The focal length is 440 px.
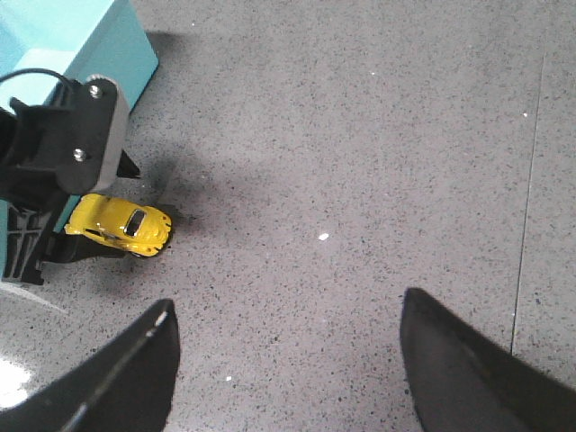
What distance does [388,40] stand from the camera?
0.482 m

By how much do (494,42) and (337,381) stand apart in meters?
0.358

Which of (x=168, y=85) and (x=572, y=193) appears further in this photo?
(x=168, y=85)

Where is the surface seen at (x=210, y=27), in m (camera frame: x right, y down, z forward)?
(-0.095, -0.224, 0.561)

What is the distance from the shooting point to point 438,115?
1.379 ft

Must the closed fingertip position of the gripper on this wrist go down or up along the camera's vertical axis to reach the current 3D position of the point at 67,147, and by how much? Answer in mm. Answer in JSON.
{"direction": "up", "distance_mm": 66}

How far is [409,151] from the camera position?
0.408 m

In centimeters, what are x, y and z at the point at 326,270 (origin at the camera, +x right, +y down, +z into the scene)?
(3.4, 5.4, 37.0)

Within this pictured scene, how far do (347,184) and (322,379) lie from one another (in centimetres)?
17.0

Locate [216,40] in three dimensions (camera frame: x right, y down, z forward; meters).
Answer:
(-0.085, -0.203, 0.547)

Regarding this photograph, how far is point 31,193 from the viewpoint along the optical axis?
28.5cm

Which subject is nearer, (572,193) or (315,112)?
(572,193)

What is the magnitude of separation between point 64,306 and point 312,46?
1.219 feet

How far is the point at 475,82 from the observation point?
0.429m

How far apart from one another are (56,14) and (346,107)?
0.367m

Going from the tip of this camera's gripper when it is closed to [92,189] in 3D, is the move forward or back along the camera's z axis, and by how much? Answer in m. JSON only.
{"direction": "forward", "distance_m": 0.139}

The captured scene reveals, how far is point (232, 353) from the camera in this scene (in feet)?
1.162

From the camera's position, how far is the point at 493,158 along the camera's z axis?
38.5 centimetres

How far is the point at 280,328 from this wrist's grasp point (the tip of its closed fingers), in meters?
0.248

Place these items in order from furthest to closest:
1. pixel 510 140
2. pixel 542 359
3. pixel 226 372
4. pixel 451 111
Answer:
pixel 451 111 → pixel 510 140 → pixel 226 372 → pixel 542 359

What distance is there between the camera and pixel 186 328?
0.374m

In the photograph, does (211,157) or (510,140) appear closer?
(510,140)

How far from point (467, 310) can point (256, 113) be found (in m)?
0.281

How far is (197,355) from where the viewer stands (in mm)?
360

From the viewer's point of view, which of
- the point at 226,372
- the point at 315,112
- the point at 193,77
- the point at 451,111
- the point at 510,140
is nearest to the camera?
the point at 226,372

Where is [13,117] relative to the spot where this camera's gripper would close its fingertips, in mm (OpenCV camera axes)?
(-166, -85, 152)

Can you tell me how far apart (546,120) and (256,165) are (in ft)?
0.867
